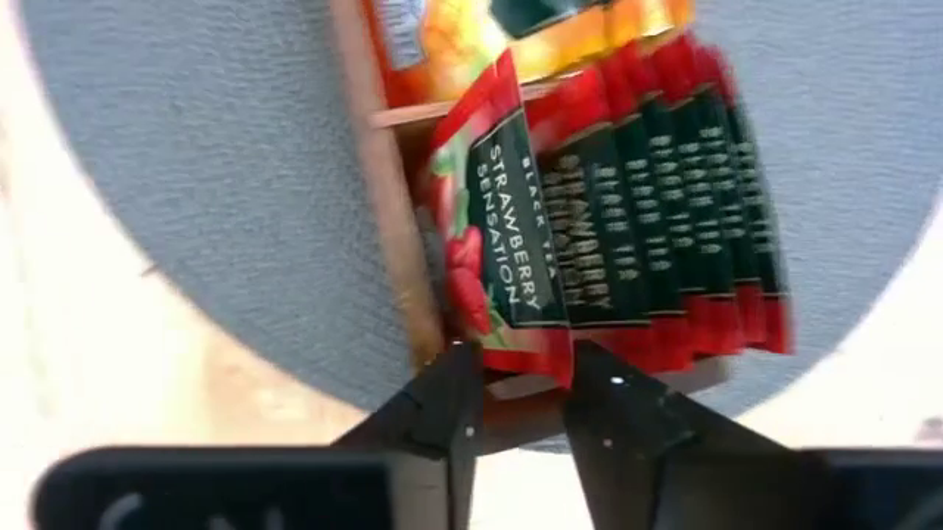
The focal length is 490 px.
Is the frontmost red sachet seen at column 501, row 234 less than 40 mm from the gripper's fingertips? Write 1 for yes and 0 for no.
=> 1
